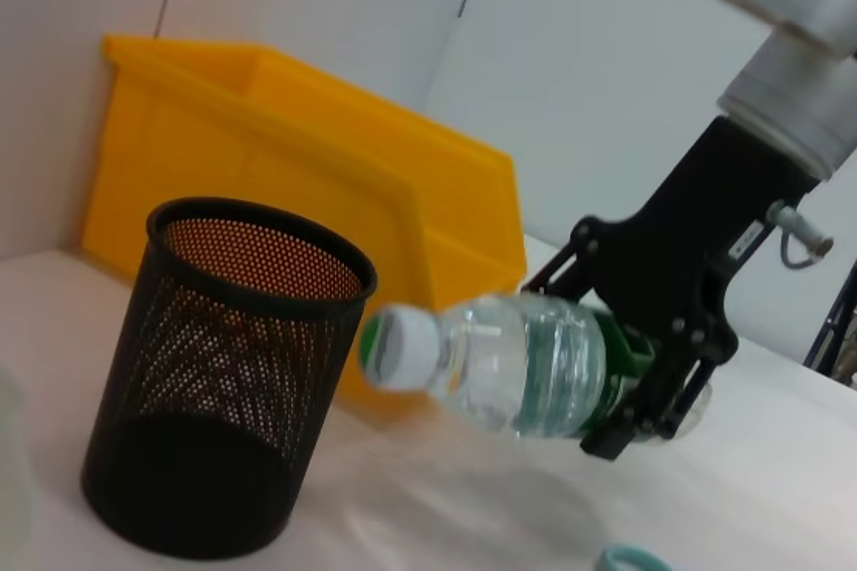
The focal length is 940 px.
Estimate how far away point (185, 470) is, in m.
0.325
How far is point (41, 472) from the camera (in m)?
0.346
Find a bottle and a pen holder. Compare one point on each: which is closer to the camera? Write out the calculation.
Bottle: pixel (496, 362), depth ≈ 37.9 cm
Pen holder: pixel (227, 385), depth ≈ 31.7 cm
Compare the depths: 31.7 < 37.9
Closer: pen holder
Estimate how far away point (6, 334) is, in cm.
42.2
